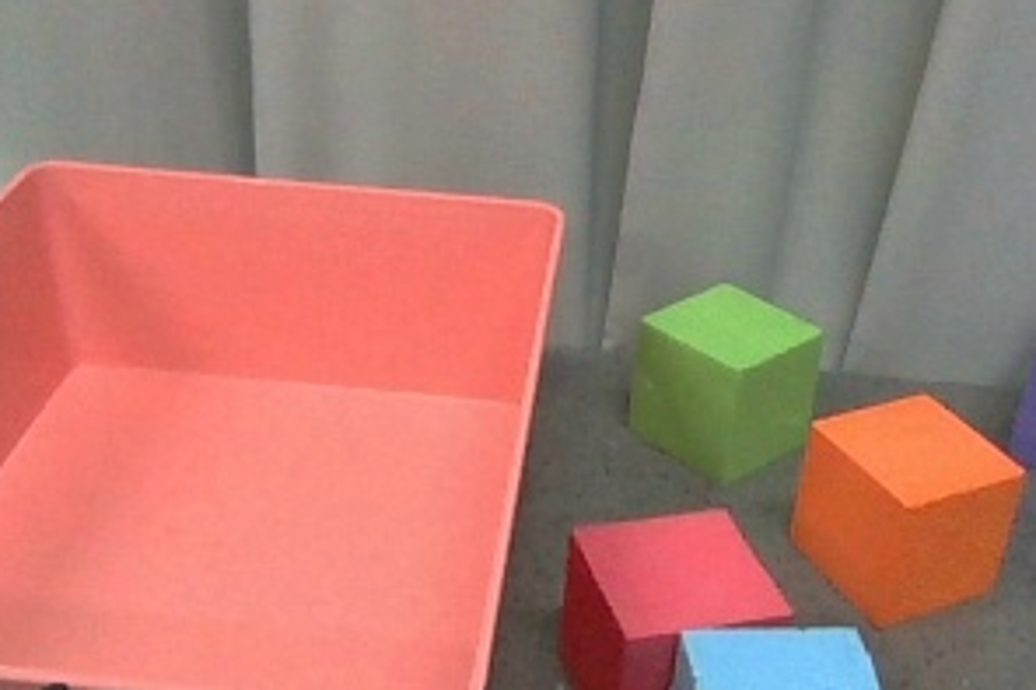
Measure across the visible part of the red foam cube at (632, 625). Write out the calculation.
Actual size ≈ 8.2 cm
Endpoints: (574, 687), (733, 520)
Size in pixels = √((733 − 574)² + (687 − 520)²) = 231 px
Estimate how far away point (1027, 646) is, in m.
0.55
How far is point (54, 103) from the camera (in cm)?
67.3
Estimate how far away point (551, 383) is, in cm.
70.3
